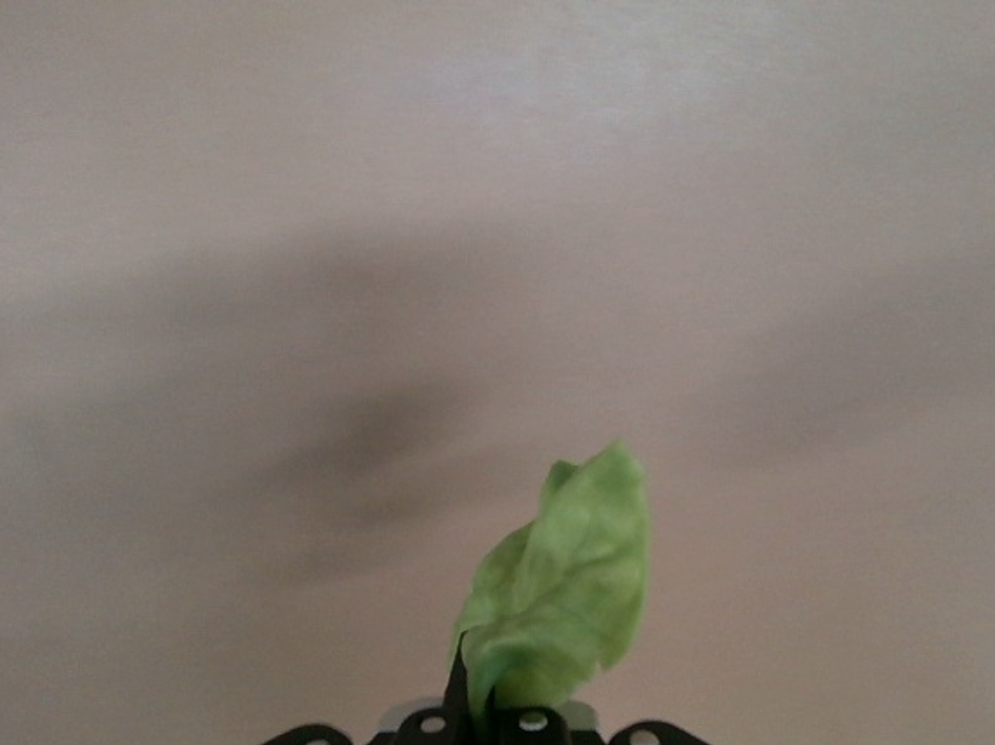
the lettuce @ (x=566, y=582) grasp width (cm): 3.6
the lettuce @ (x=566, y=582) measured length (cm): 6.3
